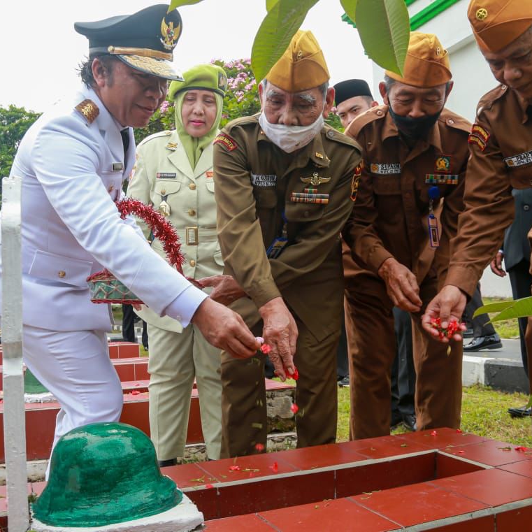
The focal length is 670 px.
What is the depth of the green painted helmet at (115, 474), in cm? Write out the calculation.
Edge pixels: (34, 501), (181, 500)
Actual size ≈ 33.6 cm
Size in the image = √((181 - 34)² + (501 - 500)²) = 147 px
Distance = focal length · actual size / size in the image = 670 · 33.6 / 147 = 153.1 cm
